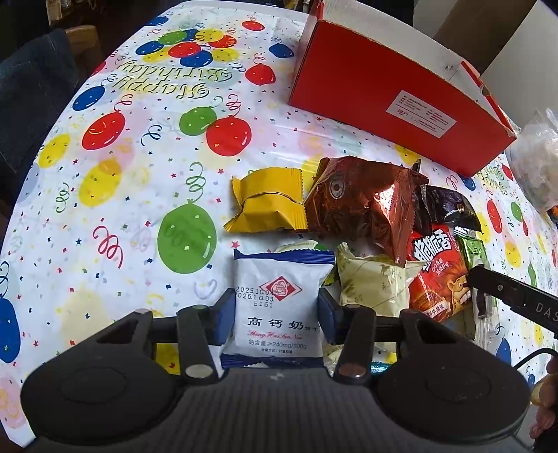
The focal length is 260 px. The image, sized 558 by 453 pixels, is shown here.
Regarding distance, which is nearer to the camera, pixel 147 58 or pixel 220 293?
pixel 220 293

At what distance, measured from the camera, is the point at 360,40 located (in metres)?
0.174

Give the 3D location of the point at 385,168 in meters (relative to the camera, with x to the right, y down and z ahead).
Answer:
(0.076, -0.045, 0.168)

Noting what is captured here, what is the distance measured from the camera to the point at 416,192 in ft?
0.630

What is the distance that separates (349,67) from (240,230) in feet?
0.598

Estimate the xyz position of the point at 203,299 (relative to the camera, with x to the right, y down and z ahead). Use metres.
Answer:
(-0.048, 0.044, 0.165)

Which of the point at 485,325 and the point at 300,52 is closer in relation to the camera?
the point at 485,325

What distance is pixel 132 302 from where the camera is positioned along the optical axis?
0.152 meters

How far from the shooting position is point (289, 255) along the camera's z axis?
158 millimetres

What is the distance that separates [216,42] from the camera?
0.301 metres

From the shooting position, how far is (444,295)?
0.173m

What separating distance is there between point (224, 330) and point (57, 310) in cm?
13.6

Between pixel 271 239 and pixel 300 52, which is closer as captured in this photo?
pixel 271 239

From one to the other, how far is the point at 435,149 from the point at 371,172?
0.584 feet

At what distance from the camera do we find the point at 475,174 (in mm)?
287

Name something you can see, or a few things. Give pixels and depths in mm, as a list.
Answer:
- copper foil bag (363, 206): 160 mm
- cream packet (373, 282): 150 mm
- yellow packet (269, 206): 172 mm

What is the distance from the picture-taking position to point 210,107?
0.777 ft

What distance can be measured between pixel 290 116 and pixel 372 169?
124 millimetres
